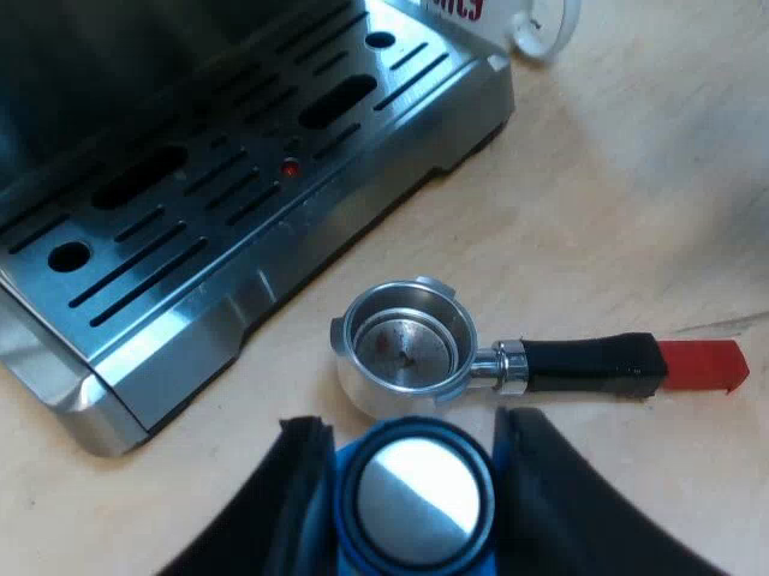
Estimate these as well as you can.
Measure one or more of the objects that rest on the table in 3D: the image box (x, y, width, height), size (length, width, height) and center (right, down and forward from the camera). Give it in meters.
- metal portafilter: [330, 276, 417, 142], [0.200, 0.060, 0.068], [0.077, 0.028, 0.347] m

